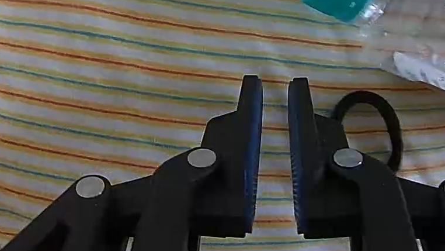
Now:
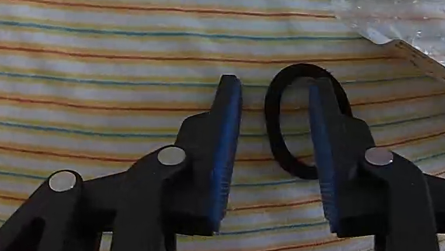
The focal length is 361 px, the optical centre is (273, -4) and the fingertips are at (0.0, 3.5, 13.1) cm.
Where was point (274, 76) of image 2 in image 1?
[338, 101]
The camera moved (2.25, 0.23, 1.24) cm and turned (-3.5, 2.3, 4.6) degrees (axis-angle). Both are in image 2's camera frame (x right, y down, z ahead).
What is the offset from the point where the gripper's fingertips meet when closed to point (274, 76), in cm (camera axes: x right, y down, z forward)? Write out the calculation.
In image 1: (338, 101)
Lens distortion: small
Without the rotation = (338, 101) rotated by (3.5, -2.3, -4.6) degrees = (329, 72)
Shift in x = 329 - 274 = 55 px
Pixels from centre = 329 - 273 = 56 px
Depth = (focal length * move right - pixels from centre * move ahead) / shift = (361 * 2.25 - 56 * 1.24) / 55 = (812.25 - 69.44) / 55 = 742.81 / 55 = 13.5 cm
Right of the camera = (x - centre x) * depth / focal length = (274 - 273) * 13.5 / 361 = 0.0 cm
Down from the camera = (y - centre y) * depth / focal length = (76 - (-4)) * 13.5 / 361 = 3.0 cm
From the fingertips = (right, down, depth) - fingertips = (0.0, 3.0, 13.5) - (0.0, 3.5, 13.1) = (0.0, -0.5, 0.4) cm
Between the fingers? maybe
